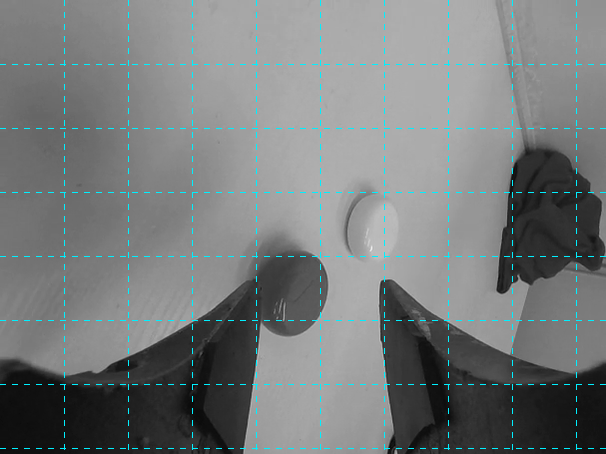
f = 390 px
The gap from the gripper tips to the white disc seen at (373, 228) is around 0.12 m.
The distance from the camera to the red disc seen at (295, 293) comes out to 0.21 m.
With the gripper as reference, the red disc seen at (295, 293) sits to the left.
